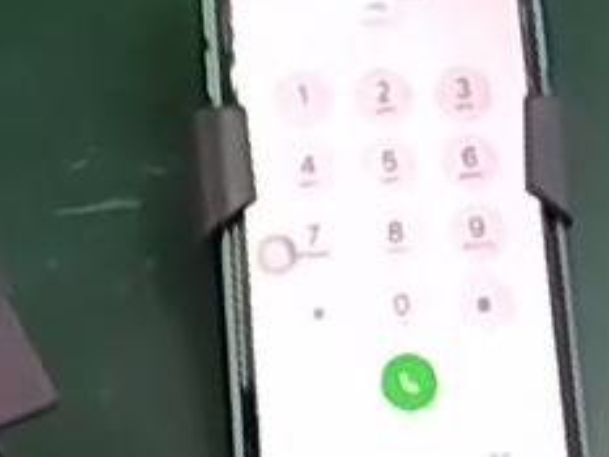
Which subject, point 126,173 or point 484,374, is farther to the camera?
point 126,173

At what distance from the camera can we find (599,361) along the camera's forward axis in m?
0.375

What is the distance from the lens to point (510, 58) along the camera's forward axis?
0.356 m

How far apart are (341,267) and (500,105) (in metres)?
0.050

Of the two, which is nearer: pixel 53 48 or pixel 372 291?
pixel 372 291

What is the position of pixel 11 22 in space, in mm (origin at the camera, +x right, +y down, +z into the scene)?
(-74, -52, 395)

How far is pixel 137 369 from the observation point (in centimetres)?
36.8

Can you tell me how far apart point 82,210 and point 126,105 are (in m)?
0.030

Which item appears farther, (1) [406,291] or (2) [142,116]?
(2) [142,116]

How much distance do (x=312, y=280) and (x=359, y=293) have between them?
0.035 ft

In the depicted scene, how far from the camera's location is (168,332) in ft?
1.224

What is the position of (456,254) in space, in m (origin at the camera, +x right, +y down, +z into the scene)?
(0.033, 0.006, 0.351)

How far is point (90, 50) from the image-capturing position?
0.395 metres

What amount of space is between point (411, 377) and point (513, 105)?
0.064 m

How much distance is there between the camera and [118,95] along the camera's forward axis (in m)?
0.391

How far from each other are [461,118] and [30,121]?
0.107 metres

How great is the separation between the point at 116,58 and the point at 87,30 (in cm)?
1.1

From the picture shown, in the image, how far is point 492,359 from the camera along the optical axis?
1.144ft

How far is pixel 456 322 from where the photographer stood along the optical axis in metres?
0.349

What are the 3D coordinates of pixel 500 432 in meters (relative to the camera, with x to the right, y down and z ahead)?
(0.041, 0.043, 0.346)

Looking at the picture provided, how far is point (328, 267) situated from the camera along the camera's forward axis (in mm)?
347
